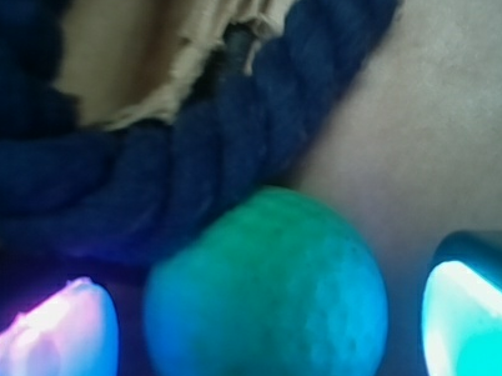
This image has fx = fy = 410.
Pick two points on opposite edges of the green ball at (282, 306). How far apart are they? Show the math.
Actual size ≈ 3.9 cm
Edges: (144, 306), (386, 306)
Apparent size = 386 − 144 = 242 px
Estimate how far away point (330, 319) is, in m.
0.058
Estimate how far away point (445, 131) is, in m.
0.081
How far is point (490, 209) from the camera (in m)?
0.079
